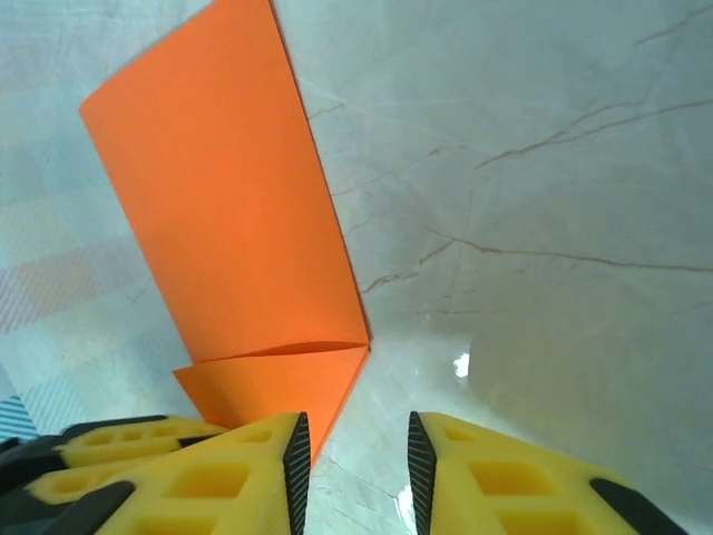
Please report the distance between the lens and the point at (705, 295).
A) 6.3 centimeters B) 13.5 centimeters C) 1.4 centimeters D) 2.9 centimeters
A)
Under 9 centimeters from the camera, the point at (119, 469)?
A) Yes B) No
B)
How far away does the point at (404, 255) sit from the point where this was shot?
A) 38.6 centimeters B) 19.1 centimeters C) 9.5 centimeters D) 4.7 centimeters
C)
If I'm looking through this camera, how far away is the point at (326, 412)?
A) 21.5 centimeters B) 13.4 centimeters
B)
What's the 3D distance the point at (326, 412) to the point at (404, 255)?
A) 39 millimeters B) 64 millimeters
B)
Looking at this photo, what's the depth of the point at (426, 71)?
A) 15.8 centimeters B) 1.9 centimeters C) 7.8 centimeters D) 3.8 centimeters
C)
